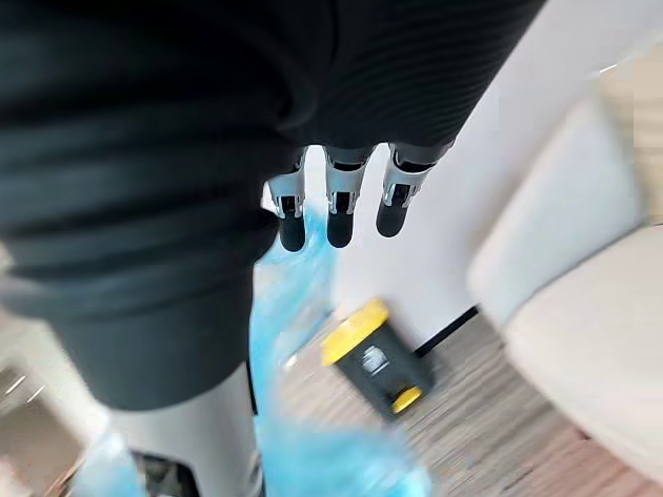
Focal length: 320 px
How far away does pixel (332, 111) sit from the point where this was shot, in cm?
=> It's roughly 7.2 centimetres from the lens.
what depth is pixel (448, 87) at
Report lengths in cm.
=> Around 6.7 centimetres.
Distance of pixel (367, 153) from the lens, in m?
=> Estimated at 0.124 metres.
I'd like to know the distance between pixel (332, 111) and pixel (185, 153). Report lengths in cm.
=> 3.5 centimetres or so.
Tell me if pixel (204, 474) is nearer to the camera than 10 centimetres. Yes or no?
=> yes
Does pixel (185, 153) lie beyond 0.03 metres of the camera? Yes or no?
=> yes
